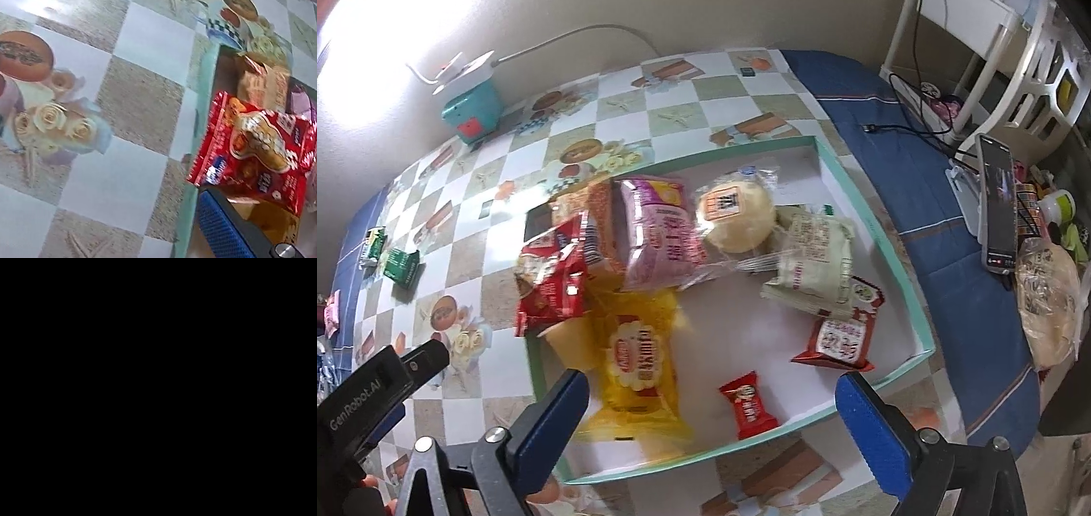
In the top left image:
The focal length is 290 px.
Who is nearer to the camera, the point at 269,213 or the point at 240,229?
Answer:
The point at 240,229
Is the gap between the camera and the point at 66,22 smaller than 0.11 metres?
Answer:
No
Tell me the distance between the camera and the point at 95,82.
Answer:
0.213 metres
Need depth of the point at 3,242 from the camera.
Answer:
0.161 metres
